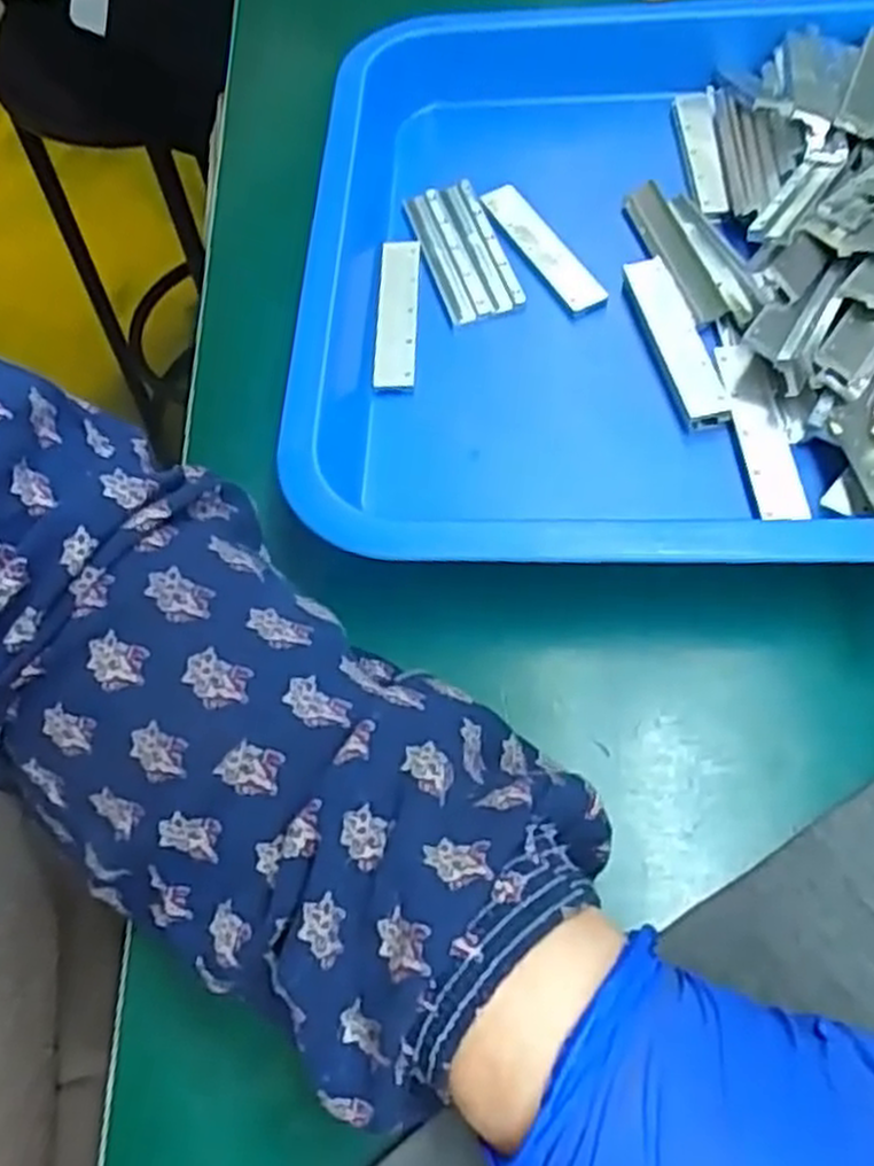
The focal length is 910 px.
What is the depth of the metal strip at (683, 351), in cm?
35.9
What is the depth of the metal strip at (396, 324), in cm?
38.1
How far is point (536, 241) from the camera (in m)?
0.39
